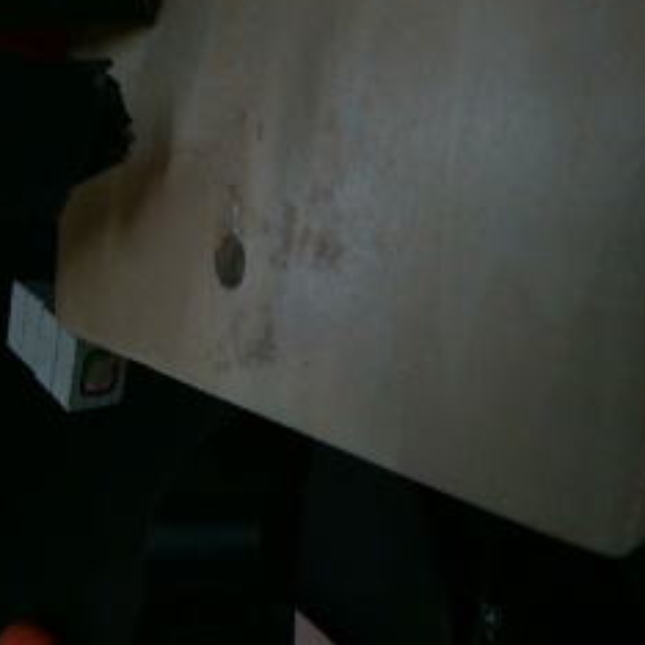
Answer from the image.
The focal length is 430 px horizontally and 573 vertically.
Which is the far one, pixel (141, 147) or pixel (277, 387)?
Pixel (141, 147).
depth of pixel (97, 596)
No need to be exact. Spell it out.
Thirty-four centimetres.
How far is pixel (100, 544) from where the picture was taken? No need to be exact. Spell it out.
Thirty-four centimetres.
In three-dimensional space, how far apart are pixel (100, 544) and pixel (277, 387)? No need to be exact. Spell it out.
Thirty-two centimetres.
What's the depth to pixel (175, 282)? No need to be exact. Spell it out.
Eleven centimetres.
